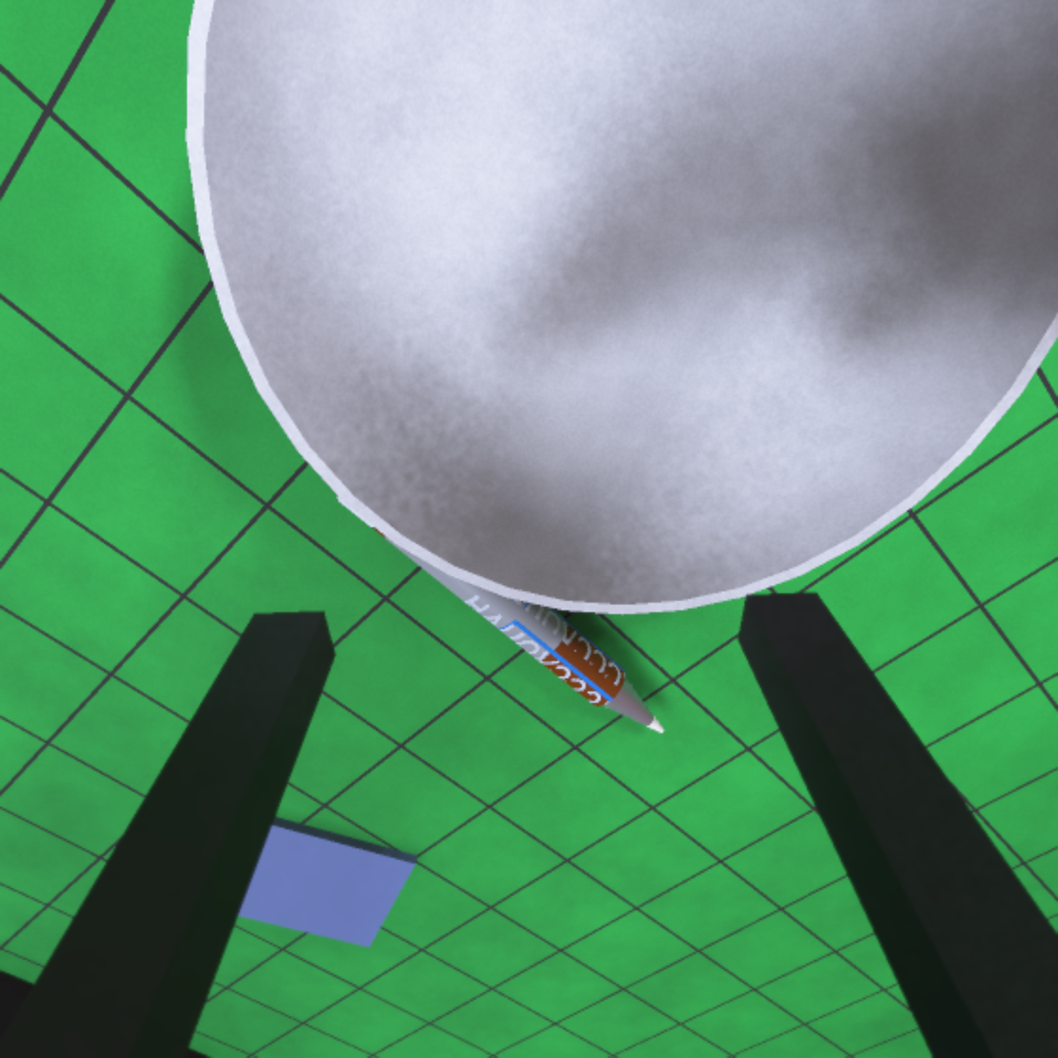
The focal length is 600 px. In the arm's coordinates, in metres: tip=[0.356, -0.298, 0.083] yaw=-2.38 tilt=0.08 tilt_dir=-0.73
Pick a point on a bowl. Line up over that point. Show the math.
Bowl: at (630, 269)
Going straight down, the gripper lands at: (531, 470)
Offset right in the image: about 0.028 m
Offset up in the image: about 0.052 m
Image right, in the arm's axes = (cos(yaw), sin(yaw)) = (cos(-2.38), sin(-2.38)) = (-0.724, -0.690)
Image up, in the arm's axes = (-sin(yaw), cos(yaw)) = (0.690, -0.724)
Move = offset right * image right + offset up * image up = 0.028 * (-0.724, -0.690) + 0.052 * (0.690, -0.724) = (0.016, -0.057) m
Target = tip + move = (0.356, -0.298) + (0.016, -0.057) = (0.372, -0.355) m
Length of the move = sqrt(0.016^2 + (-0.057)^2) = 0.059 m
Lined up before the move (within 0.02 m)? 0.059 >= 0.02, so no
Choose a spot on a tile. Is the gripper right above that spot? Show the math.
Tile: at (325, 883)
Going straight down, the gripper lands at: (531, 470)
Offset right in the image: about -0.101 m
Offset up in the image: about -0.203 m
Image right, in the arm's axes = (cos(yaw), sin(yaw)) = (cos(-2.38), sin(-2.38)) = (-0.724, -0.690)
Image up, in the arm's axes = (-sin(yaw), cos(yaw)) = (0.690, -0.724)
Move = offset right * image right + offset up * image up = -0.101 * (-0.724, -0.690) + (-0.203) * (0.690, -0.724) = (-0.067, 0.217) m
Target = tip + move = (0.356, -0.298) + (-0.067, 0.217) = (0.289, -0.081) m
Length of the move = sqrt((-0.067)^2 + 0.217^2) = 0.227 m
Lined up (within 0.02 m)? 0.227 >= 0.02, so no
